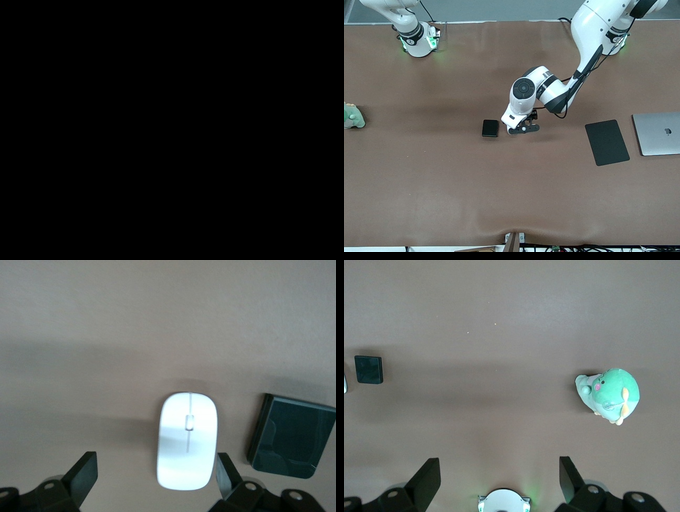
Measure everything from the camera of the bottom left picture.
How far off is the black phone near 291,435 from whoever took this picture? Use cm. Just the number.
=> 21.1
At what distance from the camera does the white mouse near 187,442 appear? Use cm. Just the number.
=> 19.5
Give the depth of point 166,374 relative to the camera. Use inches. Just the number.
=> 8.1
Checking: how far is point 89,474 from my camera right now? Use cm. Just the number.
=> 14.0
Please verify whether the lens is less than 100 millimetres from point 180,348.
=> No.
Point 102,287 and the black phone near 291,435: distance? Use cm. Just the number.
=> 23.9
